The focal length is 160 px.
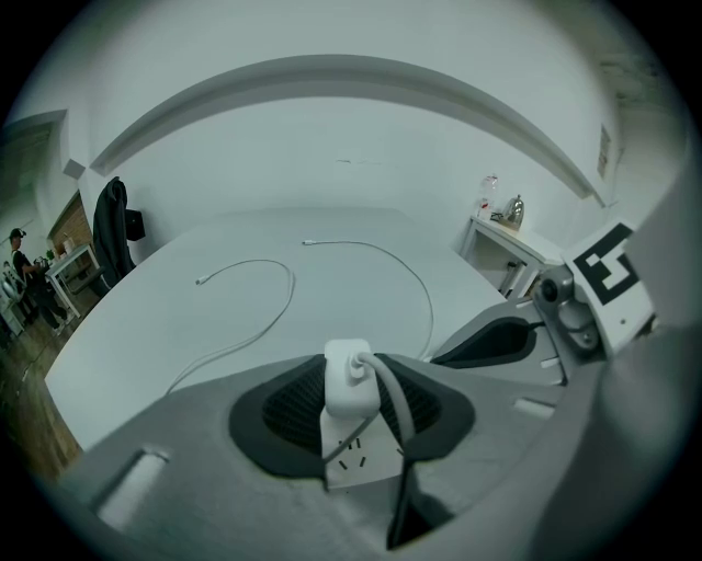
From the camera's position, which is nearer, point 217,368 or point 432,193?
point 217,368

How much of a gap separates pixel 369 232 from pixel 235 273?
0.386 meters

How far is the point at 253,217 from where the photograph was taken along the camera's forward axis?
651 millimetres

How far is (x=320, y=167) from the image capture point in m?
0.781

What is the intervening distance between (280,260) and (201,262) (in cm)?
22.2

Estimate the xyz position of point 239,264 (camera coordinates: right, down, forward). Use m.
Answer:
(-0.250, -0.029, 0.331)

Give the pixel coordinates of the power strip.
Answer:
(357, 464)

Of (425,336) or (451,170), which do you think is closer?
(425,336)

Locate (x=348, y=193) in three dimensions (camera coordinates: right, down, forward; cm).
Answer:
(-1.4, -47.3, 86.7)

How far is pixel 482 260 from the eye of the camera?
1.081m

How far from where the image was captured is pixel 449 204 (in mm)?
902

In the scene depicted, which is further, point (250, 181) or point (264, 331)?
point (250, 181)

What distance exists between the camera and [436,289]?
29.1 centimetres

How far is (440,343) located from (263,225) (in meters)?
0.640

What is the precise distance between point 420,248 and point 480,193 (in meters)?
0.904

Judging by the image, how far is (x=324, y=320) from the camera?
0.224m

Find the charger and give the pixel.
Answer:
[349,377]

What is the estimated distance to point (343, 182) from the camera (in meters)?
0.834

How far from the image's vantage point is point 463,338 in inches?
4.90
